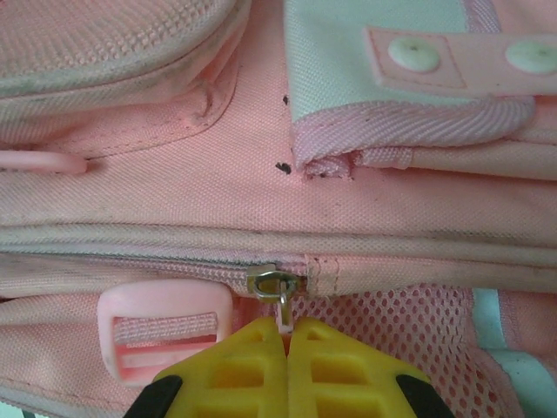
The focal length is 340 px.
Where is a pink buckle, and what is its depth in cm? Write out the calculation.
Pixel: (165, 304)
Opposite edges: (99, 338), (231, 324)
Size in pixels = sqrt((231 - 99)^2 + (338 - 324)^2) = 133 px
Physical size ≈ 3.4 cm
Depth = focal length * physical size / size in pixels = 340 * 3.4 / 133 = 8.7 cm
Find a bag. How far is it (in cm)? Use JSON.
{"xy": [132, 257], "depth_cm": 8.8}
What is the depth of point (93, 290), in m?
0.092
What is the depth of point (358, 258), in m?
0.085
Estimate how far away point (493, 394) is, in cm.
9.3
